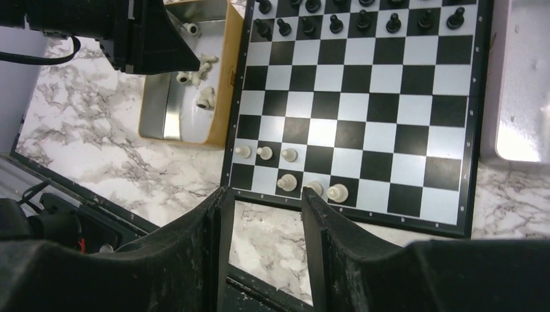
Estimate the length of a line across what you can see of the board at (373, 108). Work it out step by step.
Physical span ≈ 27.7 cm
Endpoints: (233, 95), (480, 119)
Span in the image = √((480 − 233)² + (119 − 95)²) = 248 px
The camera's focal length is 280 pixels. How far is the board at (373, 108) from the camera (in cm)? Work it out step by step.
Distance from the camera = focal length × physical span / span in the image = 280 × 27.7 / 248 = 31.3 cm
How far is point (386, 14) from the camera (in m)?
0.31
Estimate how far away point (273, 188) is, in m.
0.34
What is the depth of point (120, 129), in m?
0.46
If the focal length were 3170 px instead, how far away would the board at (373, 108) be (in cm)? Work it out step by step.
Distance from the camera = focal length × physical span / span in the image = 3170 × 27.7 / 248 = 354.1 cm
